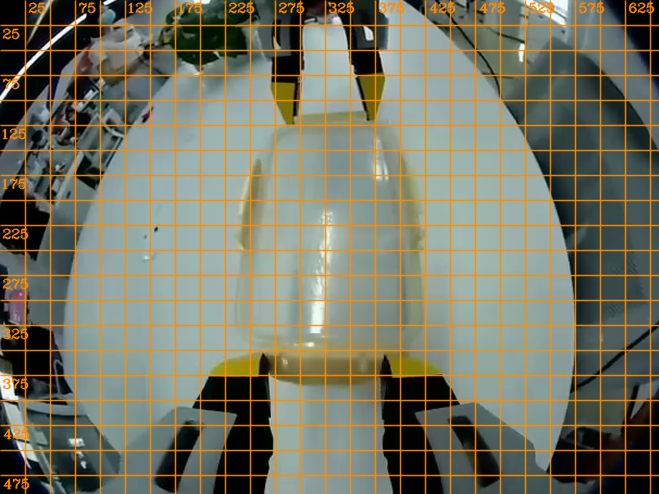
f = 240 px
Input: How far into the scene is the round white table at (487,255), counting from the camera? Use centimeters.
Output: 20.2 cm.
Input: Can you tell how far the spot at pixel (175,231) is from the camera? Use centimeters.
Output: 31.7 cm.
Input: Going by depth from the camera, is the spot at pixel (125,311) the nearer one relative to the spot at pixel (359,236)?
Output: No.
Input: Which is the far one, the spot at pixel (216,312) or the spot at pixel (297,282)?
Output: The spot at pixel (216,312).
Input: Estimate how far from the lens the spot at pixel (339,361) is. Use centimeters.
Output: 10.9 cm.
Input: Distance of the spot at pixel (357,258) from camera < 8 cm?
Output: No.
